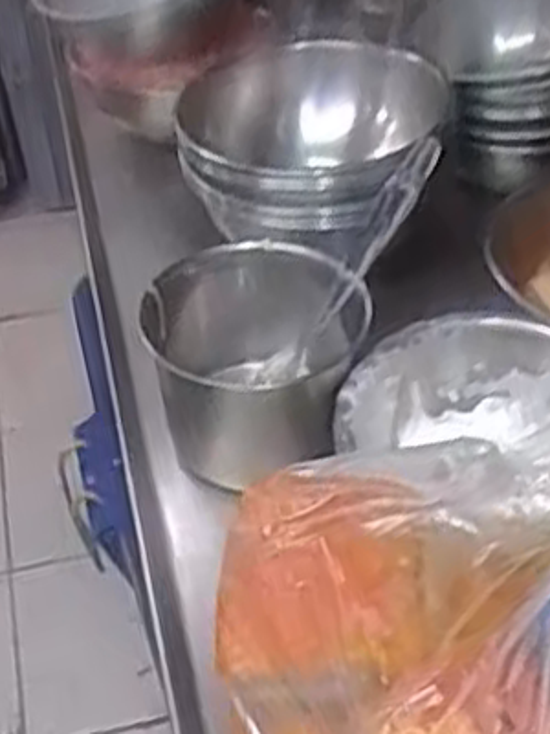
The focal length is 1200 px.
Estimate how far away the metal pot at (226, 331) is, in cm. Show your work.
Edge pixels: (241, 242), (241, 492)
Physical size: about 13.5 cm
Size in the image = 492 - 242 = 250 px
Distance = focal length * physical size / size in the image = 1200 * 13.5 / 250 = 64.8 cm
